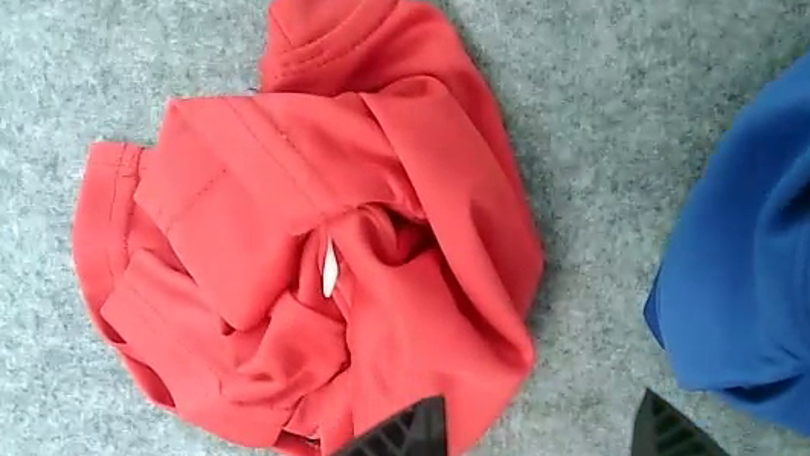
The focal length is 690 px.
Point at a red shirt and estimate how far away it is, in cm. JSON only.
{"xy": [316, 261], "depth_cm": 21.0}
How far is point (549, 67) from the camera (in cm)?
24.1
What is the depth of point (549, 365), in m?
0.253
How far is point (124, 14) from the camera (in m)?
0.251
